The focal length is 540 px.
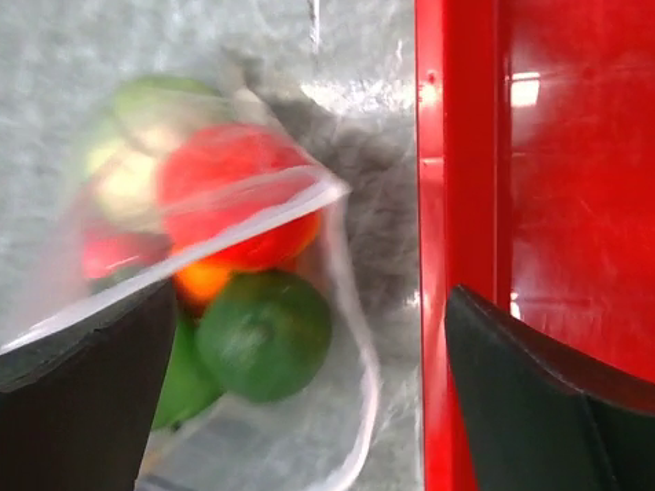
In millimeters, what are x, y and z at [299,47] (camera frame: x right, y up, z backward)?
(-17, 121, -327)

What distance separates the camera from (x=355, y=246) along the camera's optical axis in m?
0.333

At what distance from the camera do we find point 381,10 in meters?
0.301

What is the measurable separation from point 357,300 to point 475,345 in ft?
0.727

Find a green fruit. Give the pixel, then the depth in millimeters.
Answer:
[264, 333], 251 millimeters

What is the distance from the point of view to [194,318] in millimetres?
296

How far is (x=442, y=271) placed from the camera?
0.758 ft

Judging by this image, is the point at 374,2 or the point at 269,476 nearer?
the point at 374,2

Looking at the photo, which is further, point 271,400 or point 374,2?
point 374,2

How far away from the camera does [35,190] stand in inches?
17.96

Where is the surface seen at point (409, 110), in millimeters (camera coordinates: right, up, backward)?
(46, 76, -304)

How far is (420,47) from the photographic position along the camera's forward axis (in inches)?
8.63

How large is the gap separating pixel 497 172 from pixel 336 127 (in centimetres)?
9.9

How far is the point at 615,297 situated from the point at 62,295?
420mm

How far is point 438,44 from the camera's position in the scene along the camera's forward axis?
0.708 feet

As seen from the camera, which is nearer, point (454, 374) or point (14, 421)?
point (14, 421)

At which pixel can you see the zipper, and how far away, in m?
(205, 248), 0.253 m

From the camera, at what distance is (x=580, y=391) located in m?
0.077
